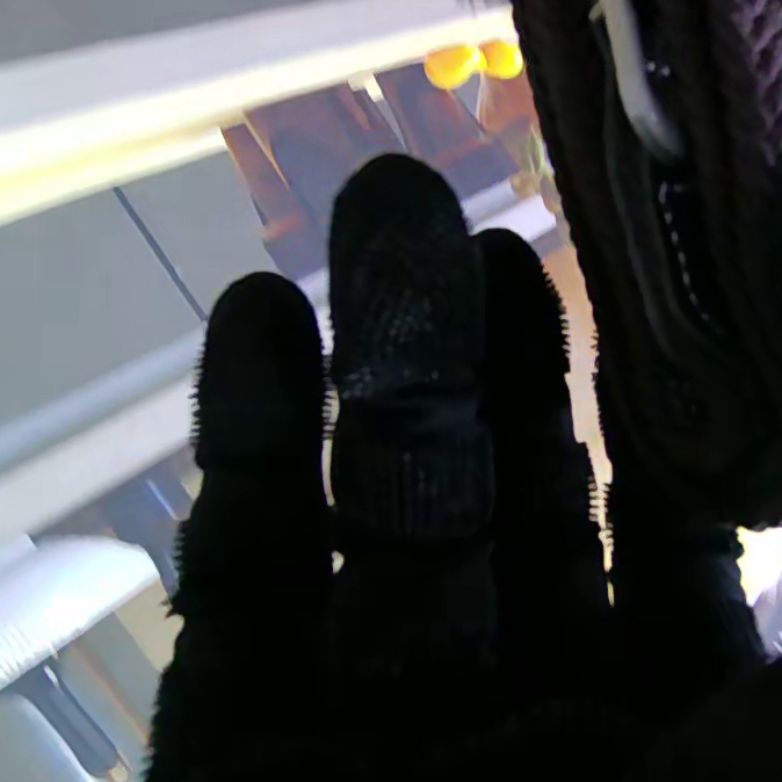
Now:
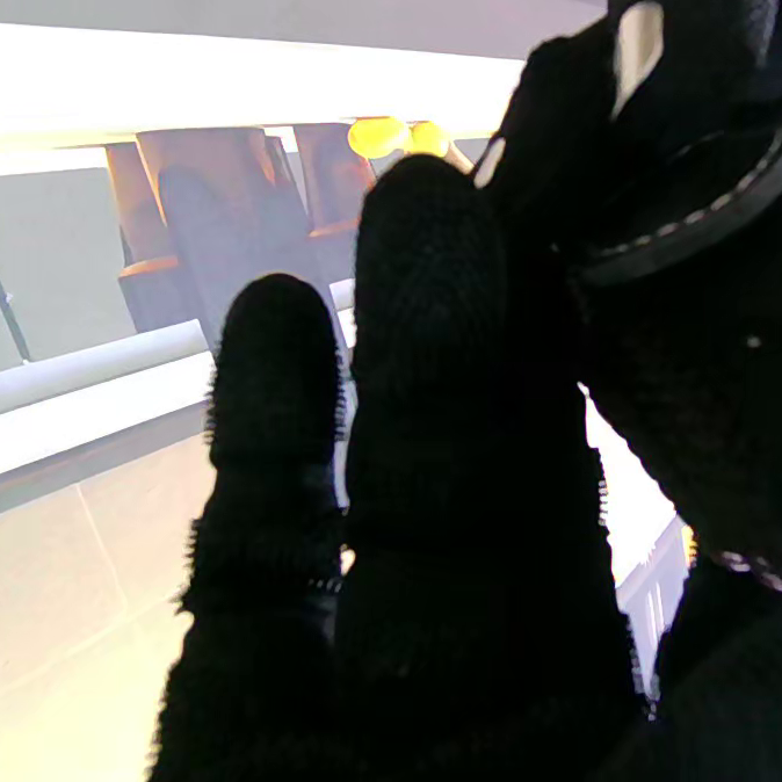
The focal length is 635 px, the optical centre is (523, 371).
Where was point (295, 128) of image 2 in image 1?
[375, 75]
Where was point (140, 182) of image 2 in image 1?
[257, 153]
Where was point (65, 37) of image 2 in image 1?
[165, 43]
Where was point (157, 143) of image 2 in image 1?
[264, 117]
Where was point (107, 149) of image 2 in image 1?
[223, 133]
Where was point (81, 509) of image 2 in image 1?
hidden
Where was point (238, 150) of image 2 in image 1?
[331, 107]
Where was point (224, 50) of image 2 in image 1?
[296, 21]
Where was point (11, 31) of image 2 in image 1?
[123, 49]
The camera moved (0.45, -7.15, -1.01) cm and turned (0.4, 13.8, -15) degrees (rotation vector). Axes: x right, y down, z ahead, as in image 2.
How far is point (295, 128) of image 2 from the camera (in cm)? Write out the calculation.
Match in image 1: (375, 75)
Lens distortion: small
With the camera's turn undone = (375, 75) rotated by (-0.4, -13.8, 15) degrees = (295, 8)
Disparity in y = 8 − 128 = -120 px
Pixels from centre = 8 − 371 = -363 px
Depth = (focal length × move down − pixels from centre × move ahead) / disparity = (635 × (-7.15) − (-363) × (-1.01)) / (-120) = (-4540.25 − 366.63) / (-120) = -4906.88 / (-120) = 40.9 cm
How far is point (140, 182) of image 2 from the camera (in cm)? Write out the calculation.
Match in image 1: (257, 153)
Lens distortion: small
With the camera's turn undone = (257, 153) rotated by (-0.4, -13.8, 15) degrees = (135, 39)
Disparity in y = 39 − 182 = -143 px
Pixels from centre = 39 − 371 = -332 px
Depth = (focal length × move down − pixels from centre × move ahead) / disparity = (635 × (-7.15) − (-332) × (-1.01)) / (-143) = (-4540.25 − 335.32) / (-143) = -4875.57 / (-143) = 34.1 cm
